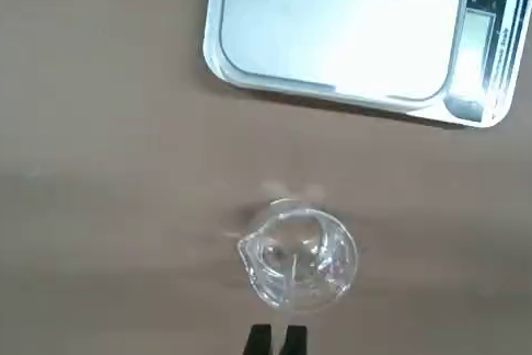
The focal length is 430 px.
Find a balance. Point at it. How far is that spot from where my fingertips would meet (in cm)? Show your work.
Where the fingertips would meet: pixel (280, 348), depth ≈ 15.6 cm
Balance: pixel (360, 25), depth ≈ 24.7 cm
Ahead = object depth − fingertip depth = 24.7 − 15.6 = 9.1 cm
Right of the fingertips ≈ 4.2 cm
Down from the fingertips ≈ -15.9 cm
Distance = √(ahead² + right² + down²) = √(9.1² + 4.2² + (-15.9)²) = 18.8 cm
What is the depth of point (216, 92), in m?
0.276
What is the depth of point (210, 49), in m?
0.242
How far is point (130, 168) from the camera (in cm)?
27.5
